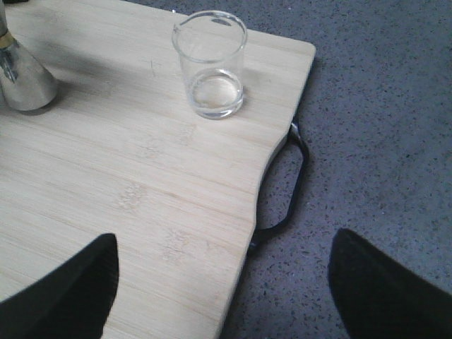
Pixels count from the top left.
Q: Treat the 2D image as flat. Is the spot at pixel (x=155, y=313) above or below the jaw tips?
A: below
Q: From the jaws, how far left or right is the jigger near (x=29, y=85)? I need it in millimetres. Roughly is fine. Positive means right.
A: -145
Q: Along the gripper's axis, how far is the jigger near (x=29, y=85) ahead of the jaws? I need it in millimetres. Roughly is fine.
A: 165
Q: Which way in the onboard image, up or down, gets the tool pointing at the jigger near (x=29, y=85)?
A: up
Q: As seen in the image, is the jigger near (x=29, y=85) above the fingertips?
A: yes
